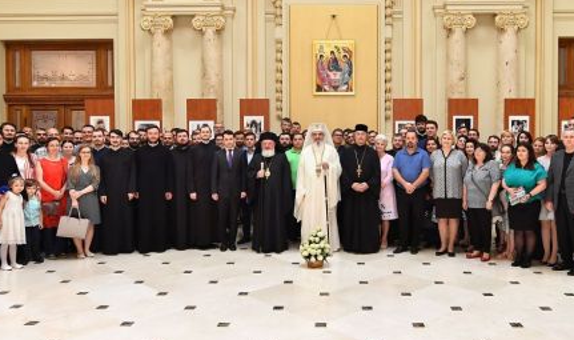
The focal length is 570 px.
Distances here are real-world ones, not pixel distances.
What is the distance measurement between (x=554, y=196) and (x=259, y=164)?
13.6ft

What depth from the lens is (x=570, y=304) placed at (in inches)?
223

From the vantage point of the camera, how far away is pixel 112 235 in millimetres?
8511

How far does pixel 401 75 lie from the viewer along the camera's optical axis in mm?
13009

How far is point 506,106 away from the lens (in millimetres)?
11650

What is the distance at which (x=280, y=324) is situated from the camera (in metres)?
5.36

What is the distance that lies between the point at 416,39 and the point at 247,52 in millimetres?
3914

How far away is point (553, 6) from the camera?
12.5 metres

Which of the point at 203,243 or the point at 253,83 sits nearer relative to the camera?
the point at 203,243

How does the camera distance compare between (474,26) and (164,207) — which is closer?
(164,207)

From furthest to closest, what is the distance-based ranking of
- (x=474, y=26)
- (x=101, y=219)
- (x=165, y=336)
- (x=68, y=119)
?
(x=68, y=119) → (x=474, y=26) → (x=101, y=219) → (x=165, y=336)

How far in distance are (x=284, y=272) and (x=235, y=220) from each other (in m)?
1.78

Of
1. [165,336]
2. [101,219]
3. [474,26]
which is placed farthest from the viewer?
[474,26]

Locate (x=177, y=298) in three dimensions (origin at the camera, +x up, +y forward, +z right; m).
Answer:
(-1.35, 6.31, -1.14)

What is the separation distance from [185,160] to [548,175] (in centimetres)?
518

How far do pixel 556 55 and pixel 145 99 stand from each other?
929 cm

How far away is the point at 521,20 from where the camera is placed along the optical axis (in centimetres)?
1184

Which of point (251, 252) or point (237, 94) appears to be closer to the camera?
point (251, 252)

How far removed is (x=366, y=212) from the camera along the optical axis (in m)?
8.32

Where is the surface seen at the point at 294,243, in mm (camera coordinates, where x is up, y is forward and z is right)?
(-1146, 9150, 152)

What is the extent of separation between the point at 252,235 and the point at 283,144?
4.78 feet

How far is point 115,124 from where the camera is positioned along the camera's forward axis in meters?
13.5

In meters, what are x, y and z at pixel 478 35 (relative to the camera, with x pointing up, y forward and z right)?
(3.02, 12.28, 4.31)
